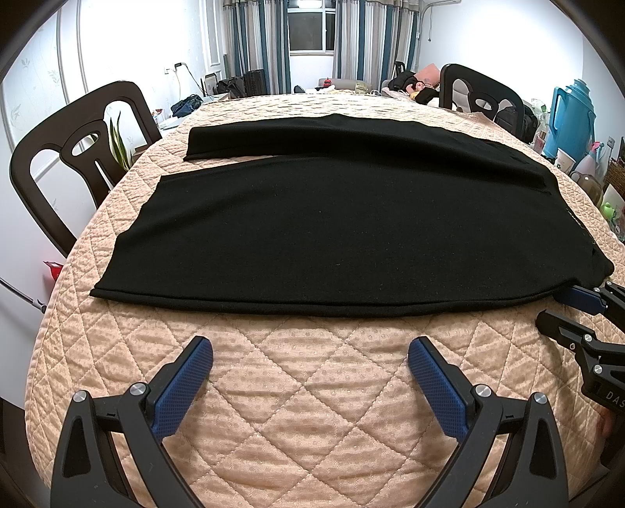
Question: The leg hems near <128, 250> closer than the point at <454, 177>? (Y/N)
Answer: Y

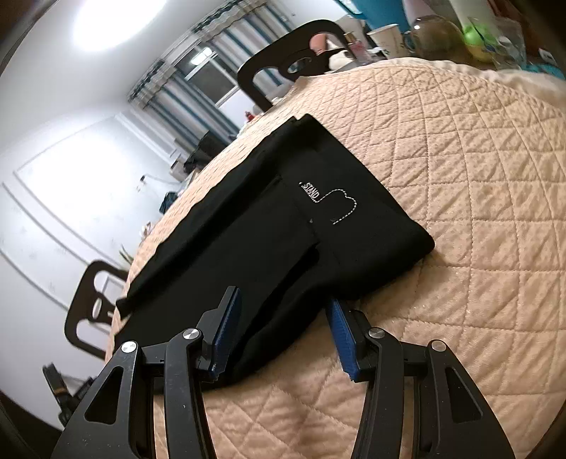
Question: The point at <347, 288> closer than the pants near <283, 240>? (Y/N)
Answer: Y

